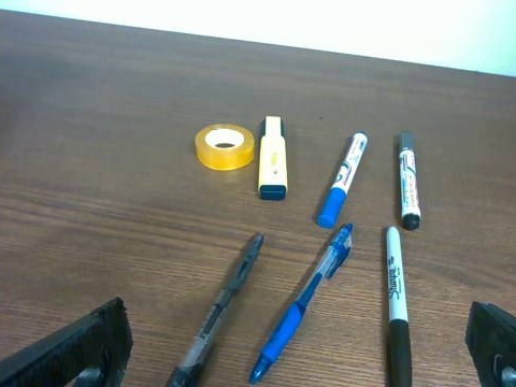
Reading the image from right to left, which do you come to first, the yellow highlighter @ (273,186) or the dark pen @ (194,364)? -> the yellow highlighter
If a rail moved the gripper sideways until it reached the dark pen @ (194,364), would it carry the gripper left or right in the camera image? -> left
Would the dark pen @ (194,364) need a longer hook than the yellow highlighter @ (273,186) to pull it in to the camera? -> no
